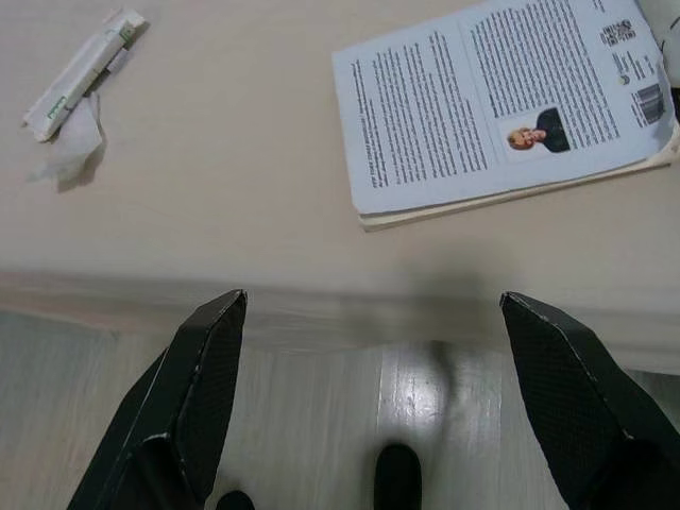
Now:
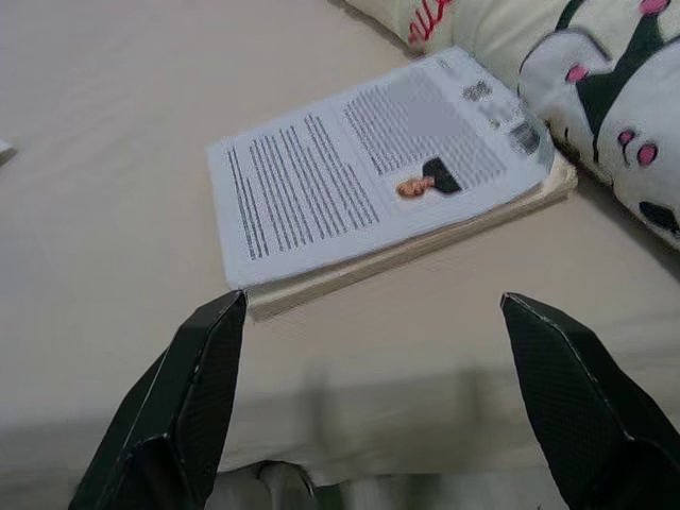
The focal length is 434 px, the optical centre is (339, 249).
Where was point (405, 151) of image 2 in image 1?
[524, 94]
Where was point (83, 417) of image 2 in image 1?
[234, 280]
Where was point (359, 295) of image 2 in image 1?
[456, 227]
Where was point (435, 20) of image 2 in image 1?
out of view
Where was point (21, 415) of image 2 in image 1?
[191, 271]
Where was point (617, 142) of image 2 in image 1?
out of view
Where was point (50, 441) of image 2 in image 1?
[210, 290]
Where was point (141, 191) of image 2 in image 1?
[269, 90]
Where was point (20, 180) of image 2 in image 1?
[158, 58]
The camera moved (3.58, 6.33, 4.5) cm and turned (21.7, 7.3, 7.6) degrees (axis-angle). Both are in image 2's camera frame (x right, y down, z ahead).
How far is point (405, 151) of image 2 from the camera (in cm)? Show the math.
Match in image 1: (524, 94)
Lens distortion: small
Without the rotation = (524, 94) rotated by (-21.7, -7.3, -7.6) degrees = (443, 250)
Disparity in y = 250 − 151 = 99 px
Pixels from centre = 250 − 249 = 1 px
Depth = (focal length × move down − pixels from centre × move ahead) / disparity = (434 × 6.33 − 1 × 4.5) / 99 = (2747.22 − 4.5) / 99 = 2742.72 / 99 = 27.7 cm
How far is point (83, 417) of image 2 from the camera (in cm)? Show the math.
Match in image 1: (234, 280)
Lens distortion: small
Without the rotation = (234, 280) rotated by (-21.7, -7.3, -7.6) degrees = (174, 485)
Disparity in x = 174 − 83 = 91 px
Pixels from centre = 174 − 339 = -165 px
Depth = (focal length × move right − pixels from centre × move ahead) / disparity = (434 × 3.58 − (-165) × 4.5) / 91 = (1553.72 − (-742.5)) / 91 = 2296.22 / 91 = 25.2 cm
